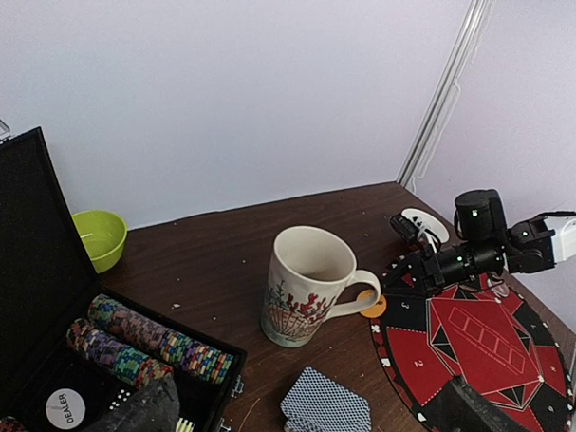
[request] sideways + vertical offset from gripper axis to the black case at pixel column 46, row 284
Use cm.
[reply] 28.9 cm to the left, then 7.4 cm down.
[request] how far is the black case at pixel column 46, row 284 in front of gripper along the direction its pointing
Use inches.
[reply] 6.1 in forward.
